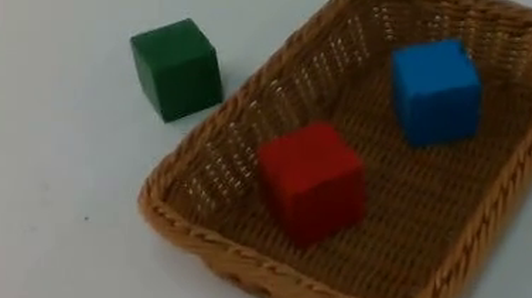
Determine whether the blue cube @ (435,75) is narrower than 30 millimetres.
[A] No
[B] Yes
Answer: A
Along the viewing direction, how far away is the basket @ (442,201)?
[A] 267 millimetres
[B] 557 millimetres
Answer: B
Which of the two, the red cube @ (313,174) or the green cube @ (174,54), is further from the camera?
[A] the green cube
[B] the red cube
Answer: A
